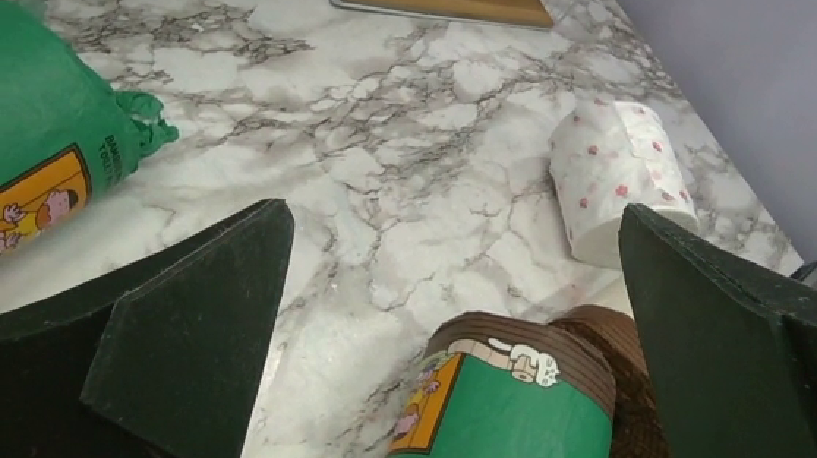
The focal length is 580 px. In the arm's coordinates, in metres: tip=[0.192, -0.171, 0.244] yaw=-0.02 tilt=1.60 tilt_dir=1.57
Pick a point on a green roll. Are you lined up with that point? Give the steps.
Green roll: at (508, 408)
Spot straight below the gripper: (232, 434)
Gap right in the picture ≈ 0.111 m
Gap up in the picture ≈ 0.005 m
Picture right, in the arm's axes = (cos(yaw), sin(yaw)) = (cos(-0.02), sin(-0.02)) = (1.000, -0.020)
Picture up, in the arm's axes = (-sin(yaw), cos(yaw)) = (0.020, 1.000)
Move = gap right × picture right + gap up × picture up = 0.111 × (1.000, -0.020) + 0.005 × (0.020, 1.000) = (0.111, 0.003) m
New position = tip + move = (0.192, -0.171) + (0.111, 0.003) = (0.303, -0.168) m
Length of the move = √(0.111² + 0.003²) = 0.111 m
Lined up (within 0.02 m)? 0.111 ≥ 0.02, so no
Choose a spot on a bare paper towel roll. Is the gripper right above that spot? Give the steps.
Bare paper towel roll: at (612, 160)
Spot straight below the gripper: (232, 434)
Gap right in the picture ≈ 0.231 m
Gap up in the picture ≈ 0.225 m
Picture right, in the arm's axes = (cos(yaw), sin(yaw)) = (cos(-0.02), sin(-0.02)) = (1.000, -0.020)
Picture up, in the arm's axes = (-sin(yaw), cos(yaw)) = (0.020, 1.000)
Move = gap right × picture right + gap up × picture up = 0.231 × (1.000, -0.020) + 0.225 × (0.020, 1.000) = (0.236, 0.220) m
New position = tip + move = (0.192, -0.171) + (0.236, 0.220) = (0.428, 0.049) m
Length of the move = √(0.236² + 0.220²) = 0.323 m
Lined up (within 0.02 m)? 0.323 ≥ 0.02, so no
